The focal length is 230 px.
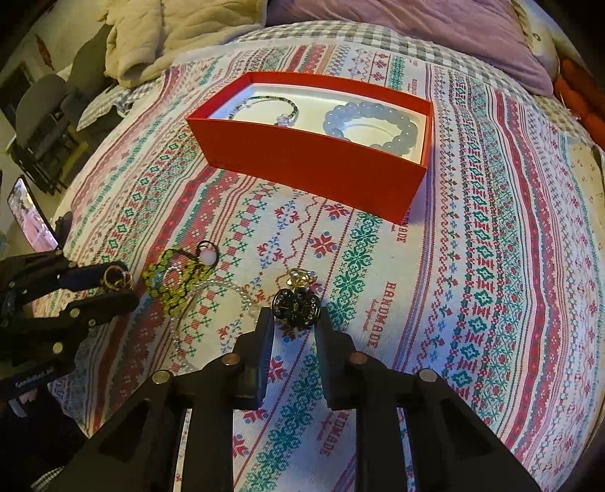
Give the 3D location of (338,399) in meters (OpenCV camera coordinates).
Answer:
(0.014, 0.048, 0.067)

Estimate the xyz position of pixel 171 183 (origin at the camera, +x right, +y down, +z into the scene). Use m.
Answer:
(-0.122, -0.071, 0.197)

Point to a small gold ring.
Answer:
[300,276]

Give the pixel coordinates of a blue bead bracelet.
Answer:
(373, 125)

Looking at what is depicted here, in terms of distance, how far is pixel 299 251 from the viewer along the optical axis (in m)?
0.15

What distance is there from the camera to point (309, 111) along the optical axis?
0.533ft

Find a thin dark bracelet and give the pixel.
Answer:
[264, 106]

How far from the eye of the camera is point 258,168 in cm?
17.3

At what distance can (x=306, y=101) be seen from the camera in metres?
0.17

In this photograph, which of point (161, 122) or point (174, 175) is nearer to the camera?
point (174, 175)

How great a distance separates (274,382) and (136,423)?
8.9cm

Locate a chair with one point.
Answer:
[41,113]

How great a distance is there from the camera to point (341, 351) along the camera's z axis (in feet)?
0.29

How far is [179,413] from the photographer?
0.06m

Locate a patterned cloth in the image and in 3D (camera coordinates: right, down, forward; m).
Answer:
(491,265), at (0.143, 0.007, 0.127)

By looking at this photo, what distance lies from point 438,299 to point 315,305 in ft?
0.26

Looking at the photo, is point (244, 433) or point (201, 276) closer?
point (244, 433)

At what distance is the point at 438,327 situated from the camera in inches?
4.72

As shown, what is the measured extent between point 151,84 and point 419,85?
64.7 cm

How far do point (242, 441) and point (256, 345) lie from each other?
0.264ft

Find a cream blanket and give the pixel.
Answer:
(170, 34)

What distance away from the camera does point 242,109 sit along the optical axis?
17.6cm

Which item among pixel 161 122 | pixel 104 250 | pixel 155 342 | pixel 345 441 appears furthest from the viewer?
pixel 161 122
